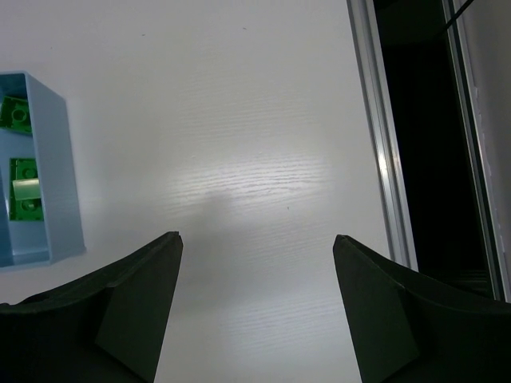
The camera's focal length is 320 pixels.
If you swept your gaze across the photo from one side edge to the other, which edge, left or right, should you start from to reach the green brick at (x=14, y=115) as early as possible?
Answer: left
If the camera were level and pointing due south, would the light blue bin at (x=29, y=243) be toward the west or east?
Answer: east
